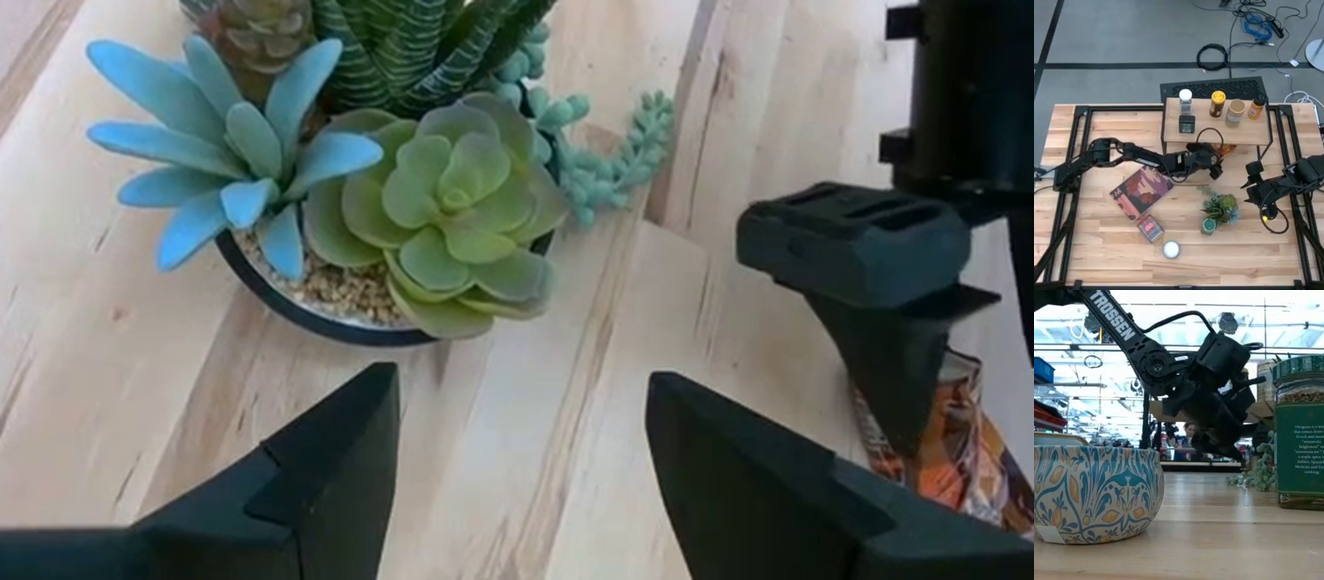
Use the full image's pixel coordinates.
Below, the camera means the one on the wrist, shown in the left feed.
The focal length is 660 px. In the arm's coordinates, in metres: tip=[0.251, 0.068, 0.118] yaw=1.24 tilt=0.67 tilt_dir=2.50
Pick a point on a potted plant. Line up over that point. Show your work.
Potted plant: at (403, 177)
Going straight down, the gripper lands at: (411, 431)
Offset right in the picture ≈ -0.018 m
Offset up in the picture ≈ 0.054 m
Picture right, in the arm's axes = (cos(yaw), sin(yaw)) = (cos(1.24), sin(1.24)) = (0.325, 0.946)
Picture up, in the arm's axes = (-sin(yaw), cos(yaw)) = (-0.946, 0.325)
Move = offset right × picture right + offset up × picture up = -0.018 × (0.325, 0.946) + 0.054 × (-0.946, 0.325) = (-0.057, 0.001) m
New position = tip + move = (0.251, 0.068) + (-0.057, 0.001) = (0.194, 0.069) m
Length of the move = √((-0.057)² + 0.001²) = 0.057 m
Already lined up (within 0.02 m)? 0.057 ≥ 0.02, so no
